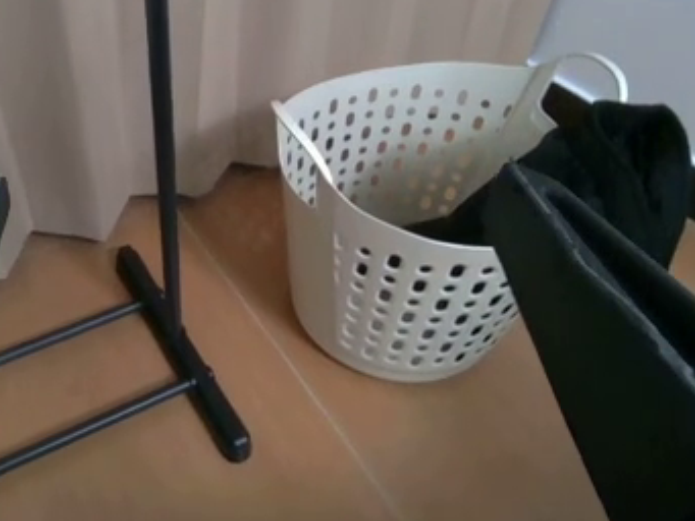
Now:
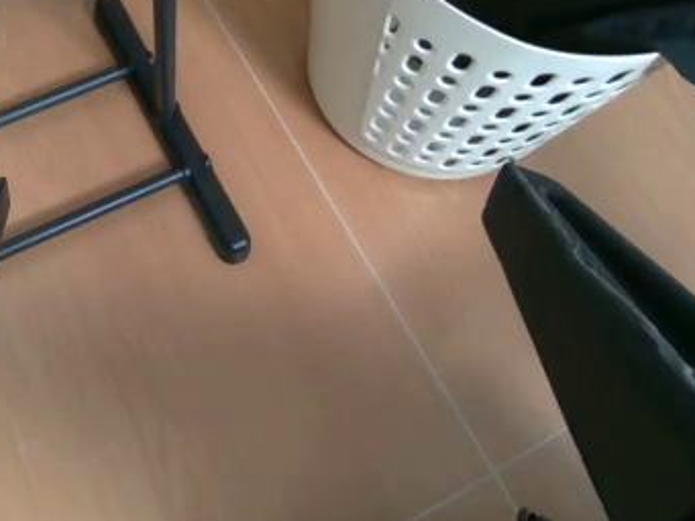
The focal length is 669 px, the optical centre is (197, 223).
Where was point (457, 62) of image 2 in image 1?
[391, 262]
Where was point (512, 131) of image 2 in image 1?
[455, 323]
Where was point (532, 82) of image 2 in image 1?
[451, 273]
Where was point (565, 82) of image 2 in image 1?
[476, 272]
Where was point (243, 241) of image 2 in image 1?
[244, 438]
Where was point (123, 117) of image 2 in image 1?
[138, 342]
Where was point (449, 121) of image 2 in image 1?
[401, 317]
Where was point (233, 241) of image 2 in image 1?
[235, 438]
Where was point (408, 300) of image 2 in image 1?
[398, 489]
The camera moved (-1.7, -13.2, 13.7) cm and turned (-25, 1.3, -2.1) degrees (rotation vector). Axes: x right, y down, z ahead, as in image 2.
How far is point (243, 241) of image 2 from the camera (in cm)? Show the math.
In image 1: (244, 438)
Lens distortion: small
Corrected for the turn = (244, 438) rotated by (25, -1.3, 2.1) degrees = (225, 140)
Disparity in y = 140 - 241 = -101 px
Pixels from centre = 140 - 223 = -83 px
Depth = (focal length · move down - pixels from centre · move ahead) / disparity = (669 · (-13.2) - (-83) · 13.7) / (-101) = (-8830.8 - (-1137.1)) / (-101) = -7693.7 / (-101) = 76.2 cm
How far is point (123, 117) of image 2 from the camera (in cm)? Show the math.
In image 1: (138, 342)
Lens distortion: small
Corrected for the turn = (138, 342) rotated by (25, -1.3, 2.1) degrees = (122, 42)
Disparity in y = 42 - 117 = -75 px
Pixels from centre = 42 - 223 = -181 px
Depth = (focal length · move down - pixels from centre · move ahead) / disparity = (669 · (-13.2) - (-181) · 13.7) / (-75) = (-8830.8 - (-2479.7)) / (-75) = -6351.1 / (-75) = 84.7 cm
